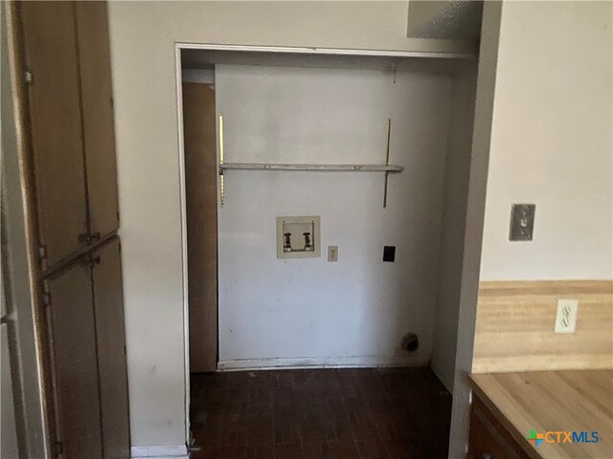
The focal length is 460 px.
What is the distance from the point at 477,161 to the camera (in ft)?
4.93

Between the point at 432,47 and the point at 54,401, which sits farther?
the point at 432,47

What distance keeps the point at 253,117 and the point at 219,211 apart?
661mm

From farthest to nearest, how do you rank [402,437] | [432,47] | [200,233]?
[200,233]
[402,437]
[432,47]

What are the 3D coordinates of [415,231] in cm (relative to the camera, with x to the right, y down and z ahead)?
(76, 2, 319)

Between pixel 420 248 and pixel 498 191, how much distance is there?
180cm

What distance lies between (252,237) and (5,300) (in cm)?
194

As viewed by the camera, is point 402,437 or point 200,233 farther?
point 200,233

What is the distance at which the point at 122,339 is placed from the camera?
213 centimetres

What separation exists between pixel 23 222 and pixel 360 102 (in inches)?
88.8

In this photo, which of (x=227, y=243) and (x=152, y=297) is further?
(x=227, y=243)

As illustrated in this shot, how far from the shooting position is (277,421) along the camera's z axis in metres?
2.68

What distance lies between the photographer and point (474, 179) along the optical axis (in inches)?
59.9

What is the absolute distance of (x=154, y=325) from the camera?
2197 millimetres

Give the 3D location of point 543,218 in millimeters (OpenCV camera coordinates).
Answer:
(772, -36, 1483)

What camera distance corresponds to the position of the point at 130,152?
2059mm

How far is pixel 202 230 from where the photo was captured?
3.05 metres

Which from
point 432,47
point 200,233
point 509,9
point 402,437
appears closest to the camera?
point 509,9

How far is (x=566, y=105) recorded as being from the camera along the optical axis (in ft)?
4.69

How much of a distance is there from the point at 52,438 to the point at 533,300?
1597 mm

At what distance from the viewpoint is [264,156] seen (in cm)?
300

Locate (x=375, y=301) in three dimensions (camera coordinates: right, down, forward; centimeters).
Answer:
(50, 52, 328)

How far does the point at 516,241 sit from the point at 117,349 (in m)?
1.71
